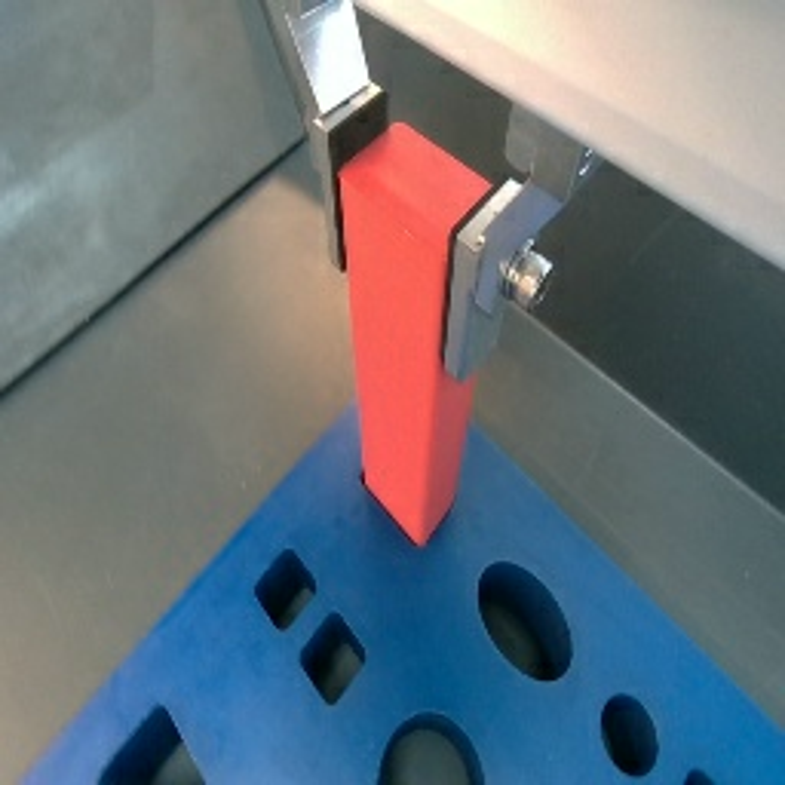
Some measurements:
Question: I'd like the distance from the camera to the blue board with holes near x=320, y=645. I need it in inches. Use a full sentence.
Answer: The z-distance from the camera to the blue board with holes near x=320, y=645 is 8.7 in.

